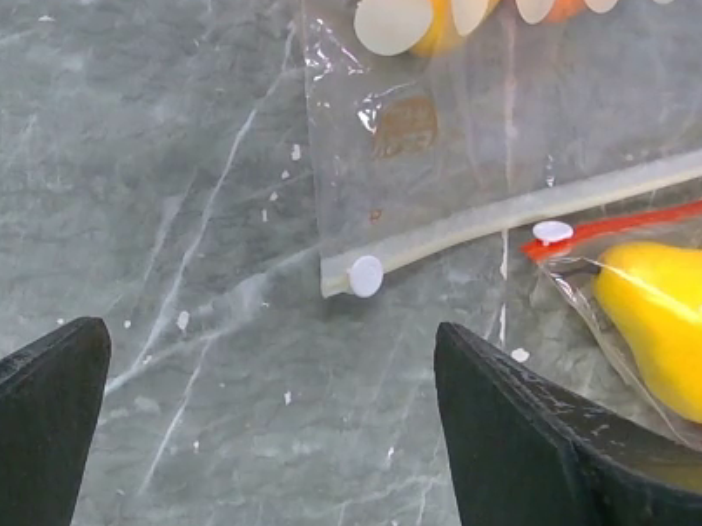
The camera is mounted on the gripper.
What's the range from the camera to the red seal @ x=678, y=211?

31.6 centimeters.

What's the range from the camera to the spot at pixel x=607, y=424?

9.8 centimeters.

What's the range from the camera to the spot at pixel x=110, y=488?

22.6 centimeters.

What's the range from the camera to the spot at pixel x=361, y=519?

25.8 centimeters.

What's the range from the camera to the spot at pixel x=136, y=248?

24.5 centimeters.

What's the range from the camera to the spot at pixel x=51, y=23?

24.8 centimeters.

